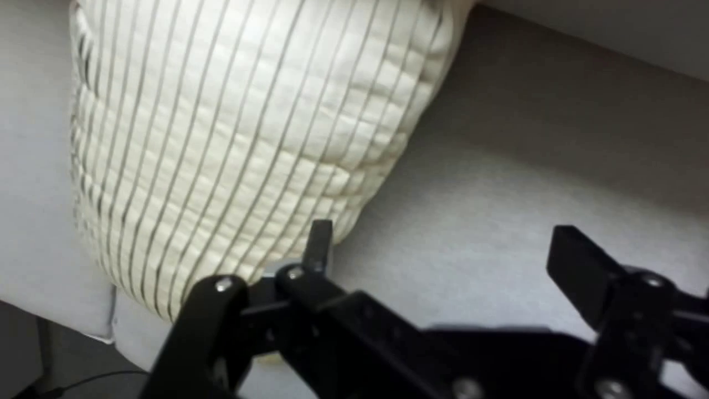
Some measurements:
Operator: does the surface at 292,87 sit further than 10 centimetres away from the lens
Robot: Yes
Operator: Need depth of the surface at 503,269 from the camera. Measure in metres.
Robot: 0.411 metres
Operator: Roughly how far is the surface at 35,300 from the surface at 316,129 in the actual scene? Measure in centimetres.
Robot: 63.0 centimetres
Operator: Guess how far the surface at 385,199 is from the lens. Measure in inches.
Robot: 16.3 inches
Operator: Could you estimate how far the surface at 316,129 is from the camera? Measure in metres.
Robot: 0.249 metres
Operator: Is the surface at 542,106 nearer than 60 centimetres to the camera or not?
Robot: Yes
